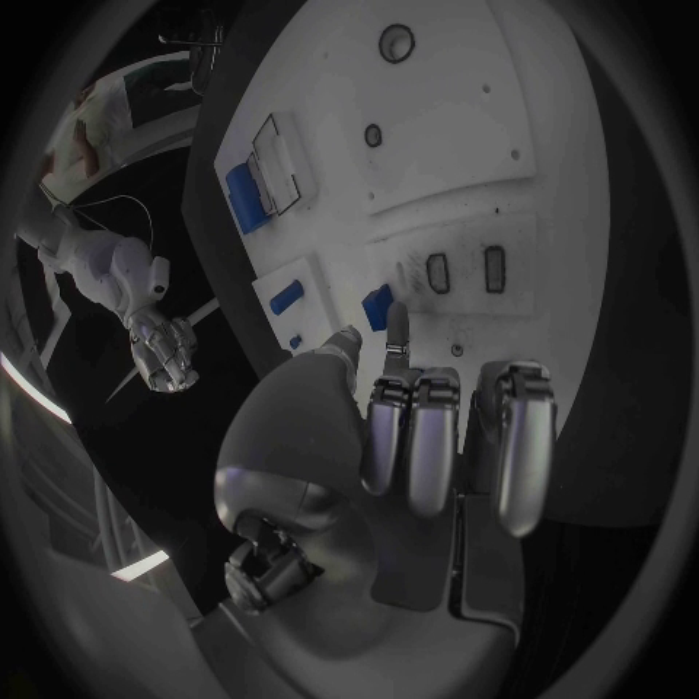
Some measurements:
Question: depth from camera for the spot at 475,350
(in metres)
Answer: Around 0.133 metres.

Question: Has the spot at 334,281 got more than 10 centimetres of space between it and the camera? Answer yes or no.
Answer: yes

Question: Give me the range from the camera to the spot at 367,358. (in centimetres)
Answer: 21.5 centimetres.

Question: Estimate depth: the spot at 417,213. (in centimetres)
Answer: It's roughly 11.2 centimetres from the lens.

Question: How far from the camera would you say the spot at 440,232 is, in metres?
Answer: Looks like 0.103 metres.

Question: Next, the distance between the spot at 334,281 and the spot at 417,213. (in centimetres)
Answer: ~9.7 centimetres

